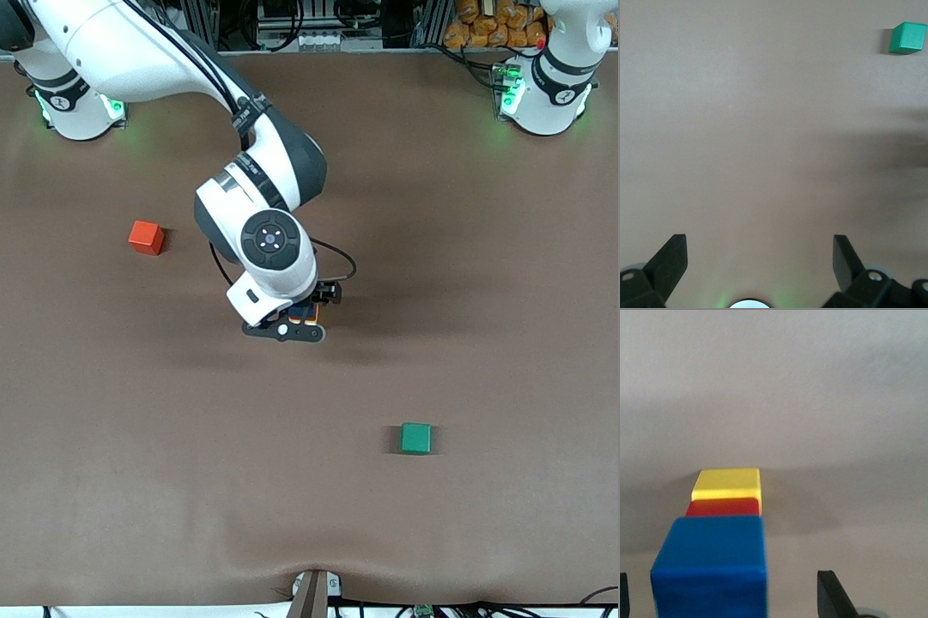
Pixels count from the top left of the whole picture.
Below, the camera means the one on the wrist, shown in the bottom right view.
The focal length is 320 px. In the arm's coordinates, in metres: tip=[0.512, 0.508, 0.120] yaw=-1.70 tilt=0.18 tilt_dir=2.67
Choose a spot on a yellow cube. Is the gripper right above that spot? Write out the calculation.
Yellow cube: pixel (726, 482)
Going straight down, the gripper lands at: (722, 576)
Error right in the image ≈ -0.006 m
Error up in the image ≈ 0.018 m
Image right, in the arm's axes = (cos(yaw), sin(yaw)) = (cos(-1.70), sin(-1.70)) = (-0.129, -0.992)
Image up, in the arm's axes = (-sin(yaw), cos(yaw)) = (0.992, -0.129)
Move = error right × image right + error up × image up = -0.006 × (-0.129, -0.992) + 0.018 × (0.992, -0.129) = (0.019, 0.004) m
New position = tip + move = (0.512, 0.508) + (0.019, 0.004) = (0.531, 0.512) m
Length of the move = √(0.019² + 0.004²) = 0.019 m
Lined up (within 0.02 m)? 0.019 < 0.02, so yes
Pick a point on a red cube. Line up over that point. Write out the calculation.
Red cube: pixel (723, 506)
Going straight down, the gripper lands at: (722, 576)
Error right in the image ≈ -0.006 m
Error up in the image ≈ 0.012 m
Image right, in the arm's axes = (cos(yaw), sin(yaw)) = (cos(-1.70), sin(-1.70)) = (-0.129, -0.992)
Image up, in the arm's axes = (-sin(yaw), cos(yaw)) = (0.992, -0.129)
Move = error right × image right + error up × image up = -0.006 × (-0.129, -0.992) + 0.012 × (0.992, -0.129) = (0.013, 0.004) m
New position = tip + move = (0.512, 0.508) + (0.013, 0.004) = (0.525, 0.512) m
Length of the move = √(0.013² + 0.004²) = 0.014 m
Lined up to begin with (within 0.02 m)? 0.014 < 0.02, so yes
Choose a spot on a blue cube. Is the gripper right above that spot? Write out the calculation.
Blue cube: pixel (712, 590)
Going straight down, the gripper lands at: (722, 576)
Error right in the image ≈ -0.001 m
Error up in the image ≈ 0.012 m, after correcting for the viewing angle (in raw pixels, the point is below the landing spot)
Image right, in the arm's axes = (cos(yaw), sin(yaw)) = (cos(-1.70), sin(-1.70)) = (-0.129, -0.992)
Image up, in the arm's axes = (-sin(yaw), cos(yaw)) = (0.992, -0.129)
Move = error right × image right + error up × image up = -0.001 × (-0.129, -0.992) + 0.012 × (0.992, -0.129) = (0.012, -0.001) m
New position = tip + move = (0.512, 0.508) + (0.012, -0.001) = (0.524, 0.507) m
Length of the move = √(0.012² + (-0.001)²) = 0.012 m
Lined up (within 0.02 m)? 0.012 < 0.02, so yes
